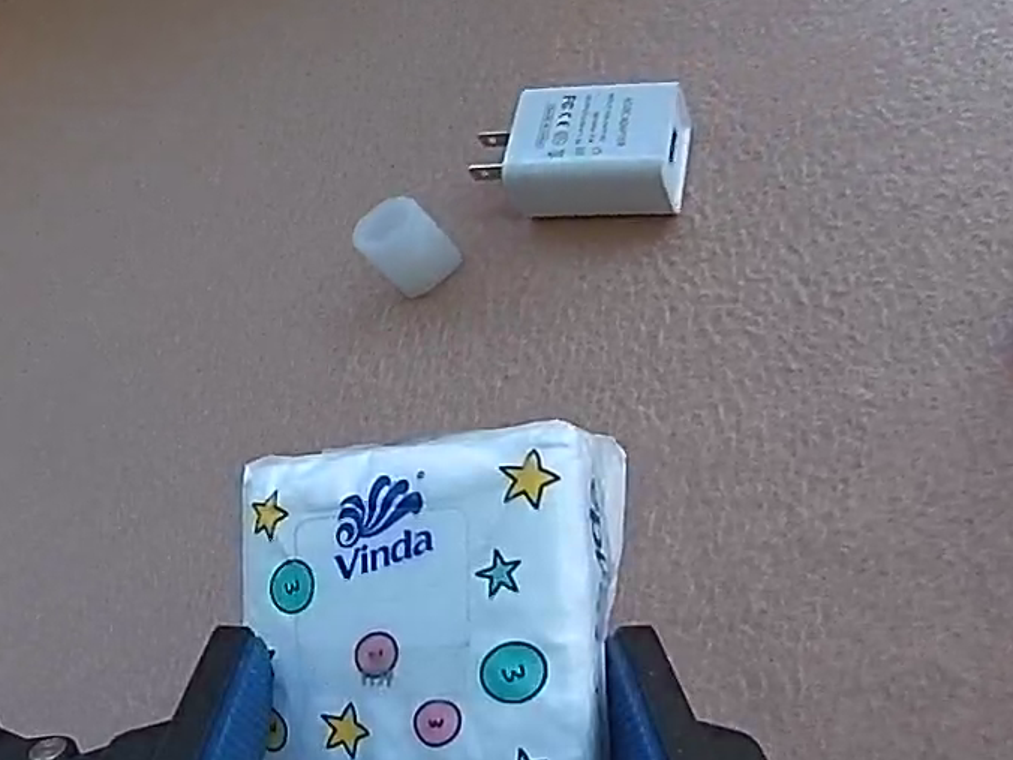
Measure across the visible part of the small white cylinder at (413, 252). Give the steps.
Physical size ≈ 3.0 cm
Opposite edges: (371, 210), (441, 280)
Size in pixels = √((441 − 371)² + (280 − 210)²) = 99 px
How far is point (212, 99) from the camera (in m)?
0.37
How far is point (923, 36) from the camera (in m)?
0.23
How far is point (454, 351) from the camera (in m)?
0.26
